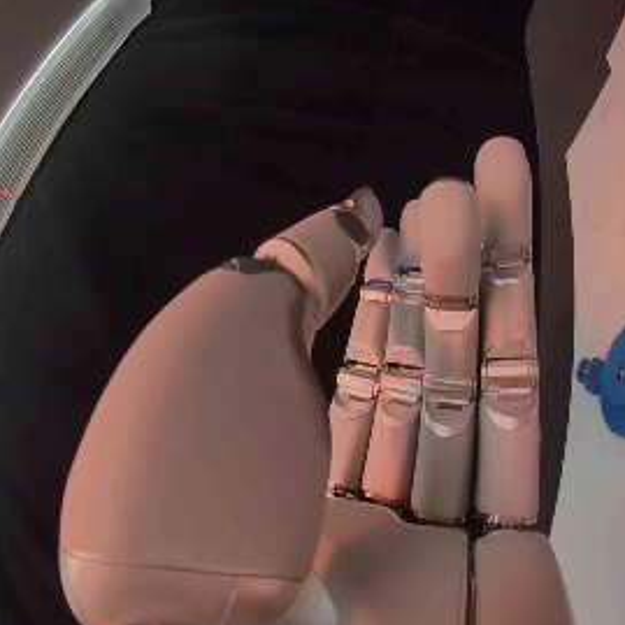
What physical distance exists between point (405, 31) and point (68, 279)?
1.388m

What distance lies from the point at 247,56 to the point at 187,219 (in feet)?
2.016

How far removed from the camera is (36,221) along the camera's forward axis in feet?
3.225

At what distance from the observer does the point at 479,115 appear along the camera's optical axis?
2.724ft

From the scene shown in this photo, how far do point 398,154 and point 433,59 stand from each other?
0.410 metres

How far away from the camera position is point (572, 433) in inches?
7.47

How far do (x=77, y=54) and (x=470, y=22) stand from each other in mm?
1915

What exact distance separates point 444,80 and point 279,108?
1.797ft

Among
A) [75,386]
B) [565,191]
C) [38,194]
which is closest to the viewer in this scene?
[565,191]

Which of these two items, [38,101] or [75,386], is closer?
[75,386]

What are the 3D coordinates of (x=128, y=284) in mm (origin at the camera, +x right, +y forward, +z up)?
(-525, 816, 65)

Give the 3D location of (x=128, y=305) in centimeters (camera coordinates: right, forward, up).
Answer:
(-51.2, 79.7, 1.6)

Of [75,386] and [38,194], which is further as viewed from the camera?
[38,194]

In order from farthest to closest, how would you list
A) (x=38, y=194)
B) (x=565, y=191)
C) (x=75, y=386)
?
1. (x=38, y=194)
2. (x=75, y=386)
3. (x=565, y=191)

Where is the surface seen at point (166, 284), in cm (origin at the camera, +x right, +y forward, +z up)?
(-39.3, 79.6, 6.1)

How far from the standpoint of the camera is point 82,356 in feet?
2.532

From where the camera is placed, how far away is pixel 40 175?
1083 mm

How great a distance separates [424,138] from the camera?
824 millimetres

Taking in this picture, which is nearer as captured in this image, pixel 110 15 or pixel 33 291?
pixel 33 291

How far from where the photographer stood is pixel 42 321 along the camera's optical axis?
32.53 inches

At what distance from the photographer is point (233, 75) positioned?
102.4cm

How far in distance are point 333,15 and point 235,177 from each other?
745mm

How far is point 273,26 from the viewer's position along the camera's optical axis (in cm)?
109.0
